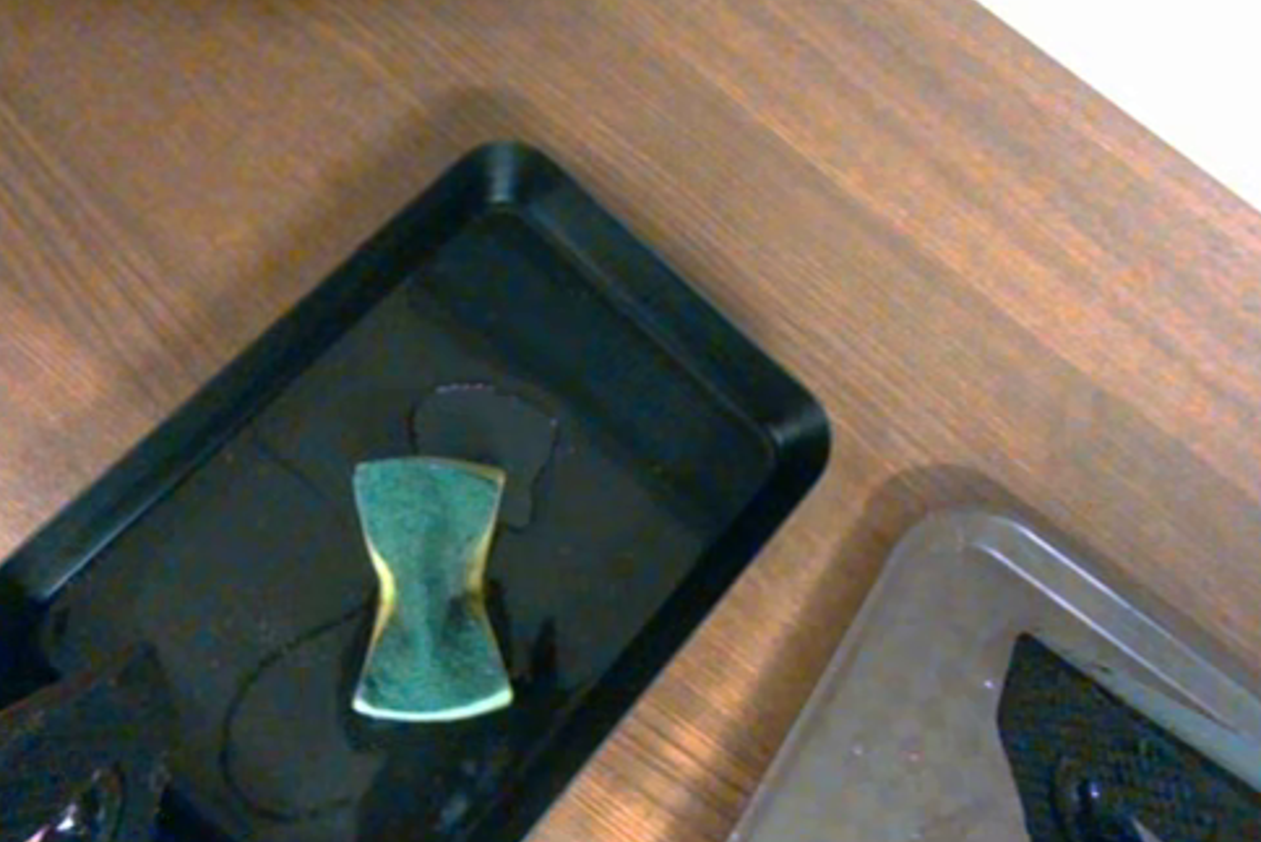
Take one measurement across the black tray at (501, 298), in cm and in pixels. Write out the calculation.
True span ≈ 19.1 cm
Edge pixels: (212, 381), (603, 733)
Span in the image = √((603 − 212)² + (733 − 381)²) = 526 px
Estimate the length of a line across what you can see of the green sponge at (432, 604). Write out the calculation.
True span ≈ 9.0 cm
Edge pixels: (432, 460), (432, 720)
Span in the image = 720 − 460 = 260 px
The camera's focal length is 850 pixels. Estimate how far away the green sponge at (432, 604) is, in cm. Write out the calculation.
Distance from the camera = focal length × true span / span in the image = 850 × 9.0 / 260 = 29.4 cm
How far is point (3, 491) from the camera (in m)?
0.314
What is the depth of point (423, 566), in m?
0.303
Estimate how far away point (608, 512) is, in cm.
34.8
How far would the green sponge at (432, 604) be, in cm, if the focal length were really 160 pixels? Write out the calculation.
Distance from the camera = focal length × true span / span in the image = 160 × 9.0 / 260 = 5.5 cm
